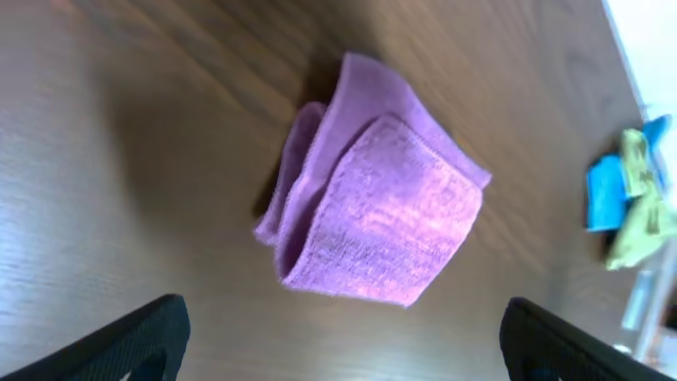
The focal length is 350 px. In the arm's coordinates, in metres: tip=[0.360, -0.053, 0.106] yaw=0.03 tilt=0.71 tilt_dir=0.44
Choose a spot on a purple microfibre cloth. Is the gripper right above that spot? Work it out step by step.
Purple microfibre cloth: at (365, 225)
Where the gripper would land: (205, 218)
Offset right in the image ≈ 0.070 m
Offset up in the image ≈ -0.003 m
Image right, in the arm's axes = (cos(yaw), sin(yaw)) = (cos(0.03), sin(0.03)) = (1.000, 0.030)
Image up, in the arm's axes = (-sin(yaw), cos(yaw)) = (-0.030, 1.000)
Move = offset right * image right + offset up * image up = 0.070 * (1.000, 0.030) + (-0.003) * (-0.030, 1.000) = (0.070, -0.001) m
Target = tip + move = (0.360, -0.053) + (0.070, -0.001) = (0.430, -0.054) m
Distance to move = sqrt(0.070^2 + (-0.001)^2) = 0.070 m
Lined up (within 0.02 m)? 0.070 >= 0.02, so no
